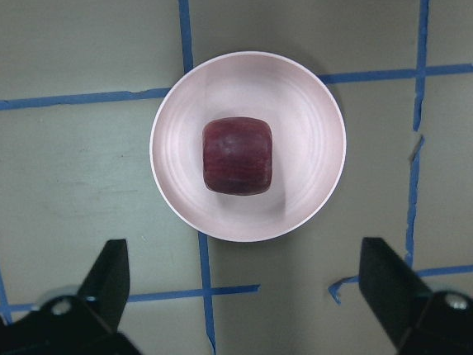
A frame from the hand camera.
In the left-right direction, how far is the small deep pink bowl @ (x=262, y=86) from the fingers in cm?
3.1 to the right
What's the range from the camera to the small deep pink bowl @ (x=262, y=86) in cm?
38.9
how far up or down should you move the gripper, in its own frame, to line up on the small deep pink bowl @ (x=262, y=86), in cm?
5.9 up
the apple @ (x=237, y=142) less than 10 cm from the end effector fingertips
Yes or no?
no
